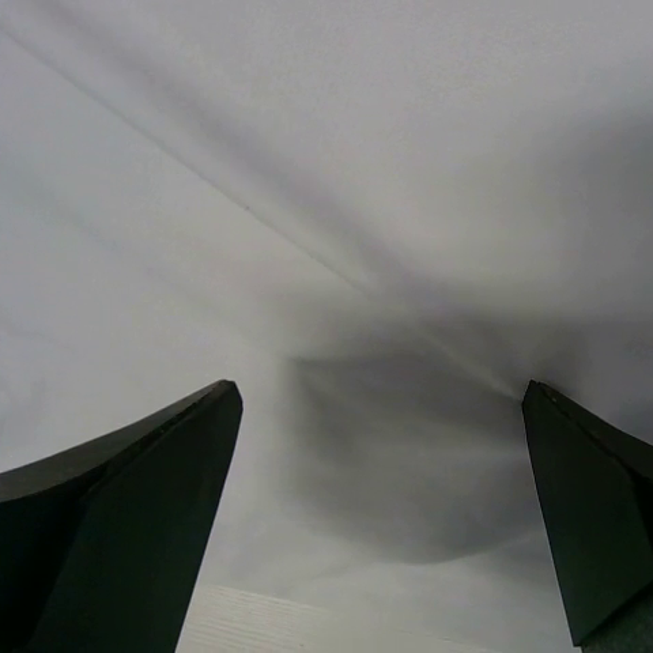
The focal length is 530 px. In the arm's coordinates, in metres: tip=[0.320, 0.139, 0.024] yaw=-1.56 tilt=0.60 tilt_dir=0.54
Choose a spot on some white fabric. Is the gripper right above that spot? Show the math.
White fabric: pixel (378, 214)
Spot straight below the gripper: (397, 374)
Gap right in the image ≈ -0.005 m
Gap up in the image ≈ 0.047 m
Image right, in the arm's axes = (cos(yaw), sin(yaw)) = (cos(-1.56), sin(-1.56)) = (0.011, -1.000)
Image up, in the arm's axes = (-sin(yaw), cos(yaw)) = (1.000, 0.011)
Move = gap right × image right + gap up × image up = -0.005 × (0.011, -1.000) + 0.047 × (1.000, 0.011) = (0.047, 0.006) m
Target = tip + move = (0.320, 0.139) + (0.047, 0.006) = (0.367, 0.145) m
Distance to move = √(0.047² + 0.006²) = 0.047 m
Lined up (within 0.02 m)? 0.047 ≥ 0.02, so no
